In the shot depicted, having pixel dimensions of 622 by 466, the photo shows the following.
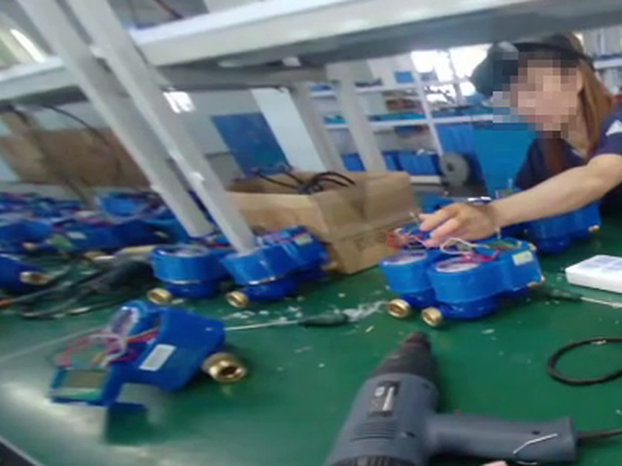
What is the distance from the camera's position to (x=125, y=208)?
71.11 inches

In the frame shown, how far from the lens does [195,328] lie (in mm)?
697

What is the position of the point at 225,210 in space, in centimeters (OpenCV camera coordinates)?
(-12.1, -4.0, 104.6)

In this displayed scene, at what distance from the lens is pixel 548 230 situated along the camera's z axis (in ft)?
2.914

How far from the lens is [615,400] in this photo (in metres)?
0.393

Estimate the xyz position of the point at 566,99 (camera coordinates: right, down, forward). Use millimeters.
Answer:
(478, -390, 1053)

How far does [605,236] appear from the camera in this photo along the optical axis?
95.3 cm

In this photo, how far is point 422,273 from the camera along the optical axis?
2.367ft

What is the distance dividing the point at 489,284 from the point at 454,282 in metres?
0.046

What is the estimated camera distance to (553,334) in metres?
0.573

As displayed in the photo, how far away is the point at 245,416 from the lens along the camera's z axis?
23.73 inches

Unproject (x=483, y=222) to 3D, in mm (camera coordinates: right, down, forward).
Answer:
(227, -37, 777)

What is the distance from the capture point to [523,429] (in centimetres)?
35.8
